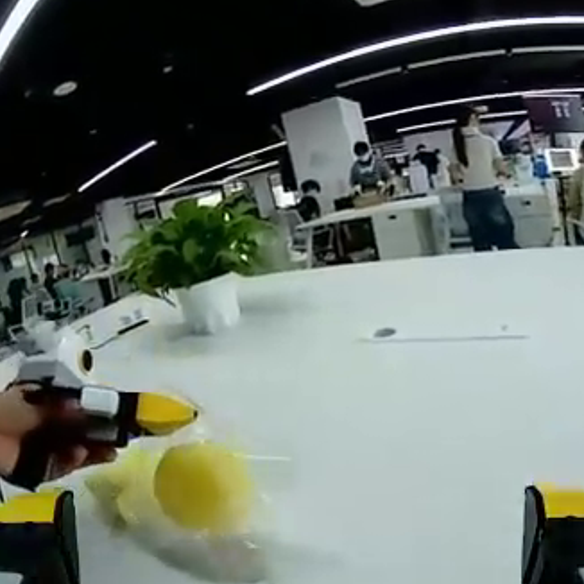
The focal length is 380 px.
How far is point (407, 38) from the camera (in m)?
2.917
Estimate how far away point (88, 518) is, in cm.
35.1
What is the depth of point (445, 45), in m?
3.491
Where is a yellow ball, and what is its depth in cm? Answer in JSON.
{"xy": [203, 488], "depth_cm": 27.2}
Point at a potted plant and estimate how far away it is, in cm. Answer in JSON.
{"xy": [180, 258], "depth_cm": 82.4}
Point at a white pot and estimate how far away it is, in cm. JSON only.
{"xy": [212, 309], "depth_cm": 88.1}
